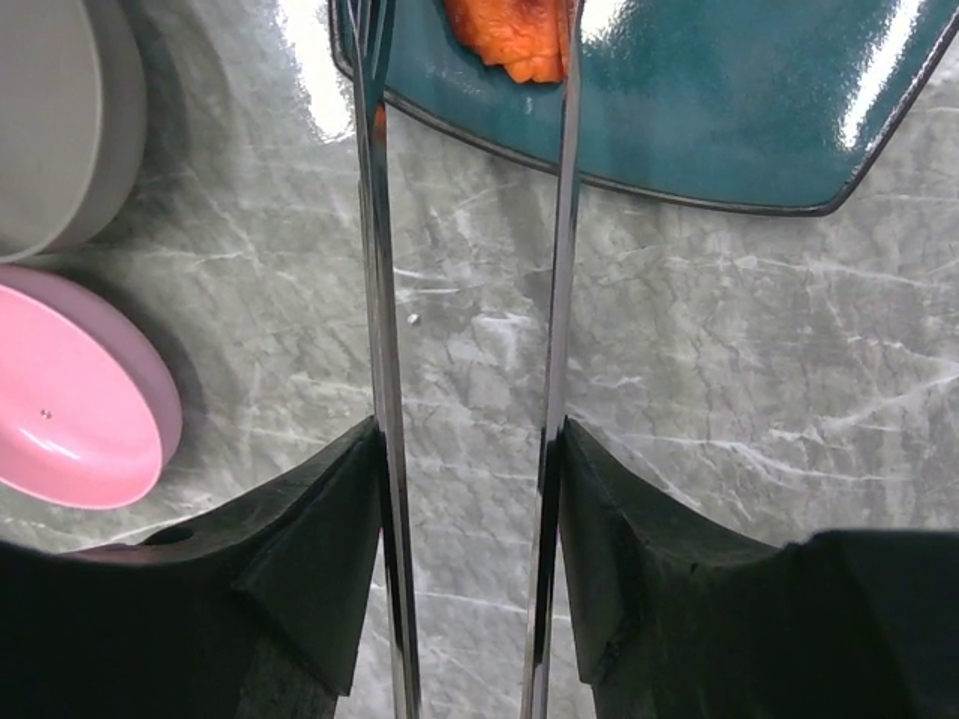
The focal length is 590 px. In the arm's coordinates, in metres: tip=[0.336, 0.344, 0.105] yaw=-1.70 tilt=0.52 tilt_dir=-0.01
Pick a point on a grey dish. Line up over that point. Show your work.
Grey dish: at (71, 68)
Spot straight below the gripper: (495, 324)
Error right in the image ≈ -0.145 m
Error up in the image ≈ 0.093 m
Image right, in the arm's axes = (cos(yaw), sin(yaw)) = (cos(-1.70), sin(-1.70)) = (-0.129, -0.992)
Image up, in the arm's axes = (-sin(yaw), cos(yaw)) = (0.992, -0.129)
Move = error right × image right + error up × image up = -0.145 × (-0.129, -0.992) + 0.093 × (0.992, -0.129) = (0.111, 0.132) m
New position = tip + move = (0.336, 0.344) + (0.111, 0.132) = (0.447, 0.476) m
Distance to move = √(0.111² + 0.132²) = 0.172 m
Already lined up (within 0.02 m)? 0.172 ≥ 0.02, so no
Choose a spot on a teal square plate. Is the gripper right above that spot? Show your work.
Teal square plate: at (740, 105)
Spot straight below the gripper: (495, 324)
Error right in the image ≈ 0.077 m
Error up in the image ≈ 0.080 m
Image right, in the arm's axes = (cos(yaw), sin(yaw)) = (cos(-1.70), sin(-1.70)) = (-0.129, -0.992)
Image up, in the arm's axes = (-sin(yaw), cos(yaw)) = (0.992, -0.129)
Move = error right × image right + error up × image up = 0.077 × (-0.129, -0.992) + 0.080 × (0.992, -0.129) = (0.069, -0.087) m
New position = tip + move = (0.336, 0.344) + (0.069, -0.087) = (0.405, 0.257) m
Distance to move = √(0.069² + (-0.087)²) = 0.111 m
Lined up (within 0.02 m)? 0.111 ≥ 0.02, so no
